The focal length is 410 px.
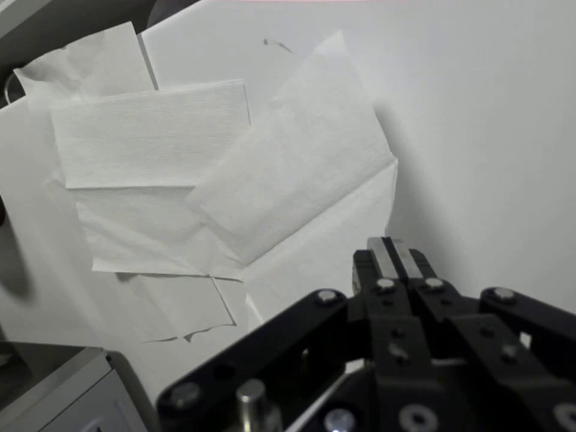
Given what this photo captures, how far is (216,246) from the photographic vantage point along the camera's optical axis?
34.4cm

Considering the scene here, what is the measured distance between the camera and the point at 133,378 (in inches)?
19.57

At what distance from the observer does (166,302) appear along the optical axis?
1.333 feet

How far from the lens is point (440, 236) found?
25.1cm

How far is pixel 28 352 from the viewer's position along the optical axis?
54.1 centimetres

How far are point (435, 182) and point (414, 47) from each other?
0.252ft

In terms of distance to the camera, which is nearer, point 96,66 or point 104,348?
point 96,66

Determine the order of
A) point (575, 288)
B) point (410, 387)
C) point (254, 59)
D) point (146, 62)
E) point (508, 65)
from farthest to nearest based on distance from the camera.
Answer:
point (146, 62), point (254, 59), point (575, 288), point (508, 65), point (410, 387)

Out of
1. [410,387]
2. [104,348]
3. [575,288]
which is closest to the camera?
[410,387]

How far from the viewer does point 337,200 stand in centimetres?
26.8

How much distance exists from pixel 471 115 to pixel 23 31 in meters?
0.509

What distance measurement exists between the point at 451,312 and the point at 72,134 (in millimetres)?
362

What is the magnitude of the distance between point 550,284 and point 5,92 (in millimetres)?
685

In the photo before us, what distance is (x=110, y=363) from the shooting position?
472mm

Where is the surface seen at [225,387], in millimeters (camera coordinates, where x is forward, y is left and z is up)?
(86, 13, -36)

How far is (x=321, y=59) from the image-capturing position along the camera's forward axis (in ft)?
0.789

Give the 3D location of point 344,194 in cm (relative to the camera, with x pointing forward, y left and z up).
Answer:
(26.5, -3.7, 1.4)

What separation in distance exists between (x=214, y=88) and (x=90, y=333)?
1.203 ft

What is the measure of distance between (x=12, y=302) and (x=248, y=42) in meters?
0.510

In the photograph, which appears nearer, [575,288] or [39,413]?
[575,288]

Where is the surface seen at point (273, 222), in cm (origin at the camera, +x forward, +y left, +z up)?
(29.7, 1.0, -0.4)

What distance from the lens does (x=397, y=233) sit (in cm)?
26.4

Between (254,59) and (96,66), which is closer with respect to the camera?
(254,59)
